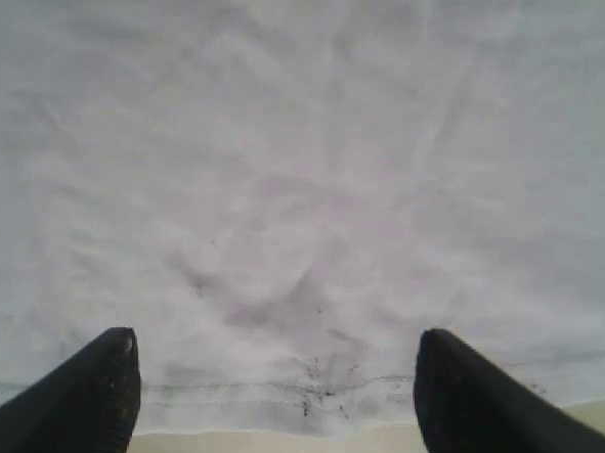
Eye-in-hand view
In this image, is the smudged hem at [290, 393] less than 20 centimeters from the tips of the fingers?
yep
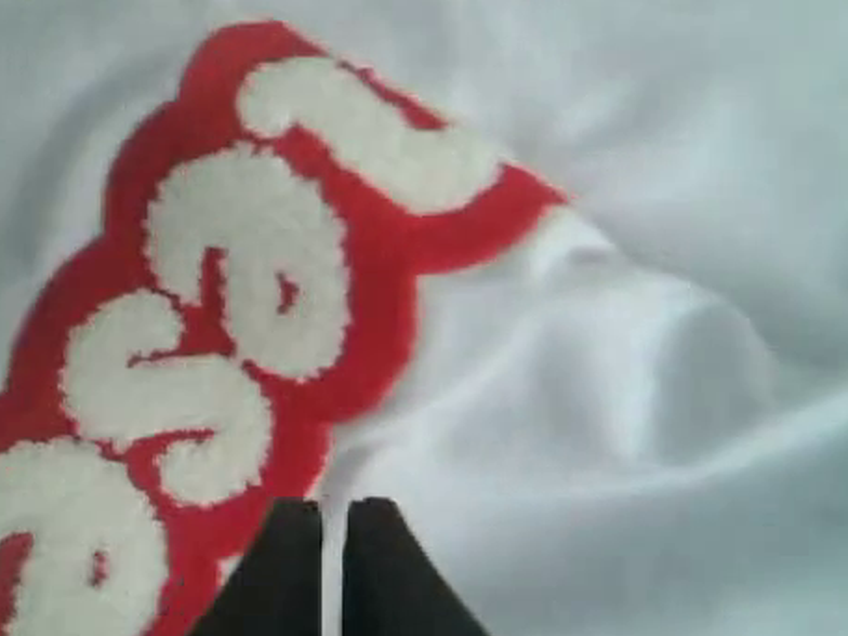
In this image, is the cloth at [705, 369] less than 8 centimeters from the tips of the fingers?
nope
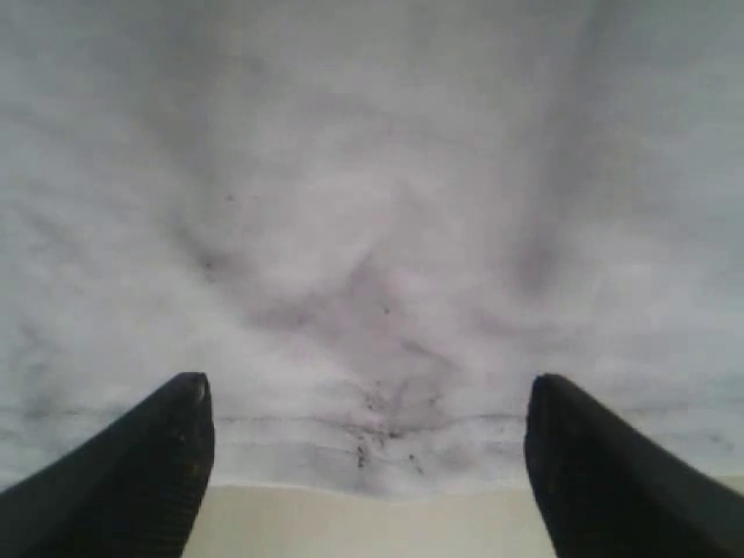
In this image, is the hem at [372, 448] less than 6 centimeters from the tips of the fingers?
yep
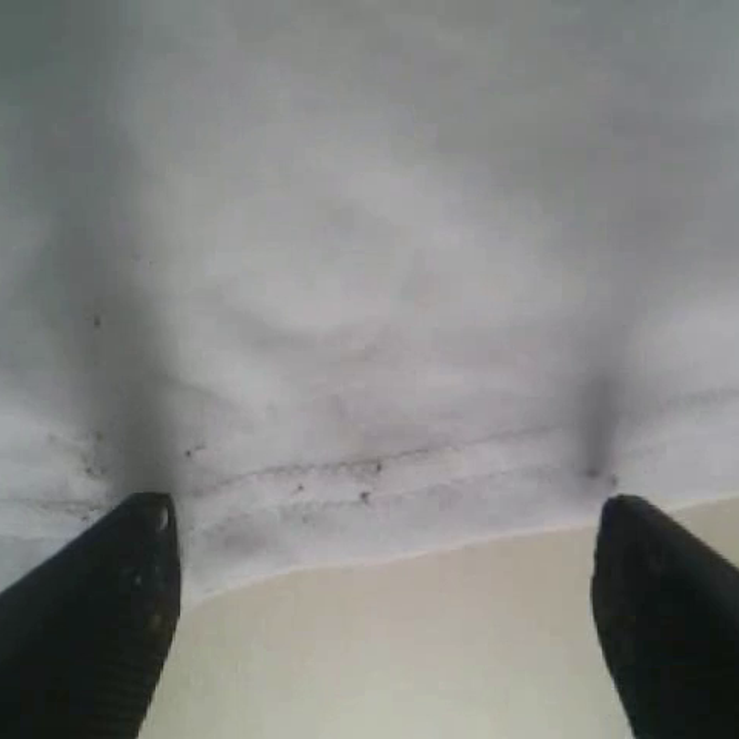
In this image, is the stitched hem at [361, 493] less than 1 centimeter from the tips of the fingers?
nope
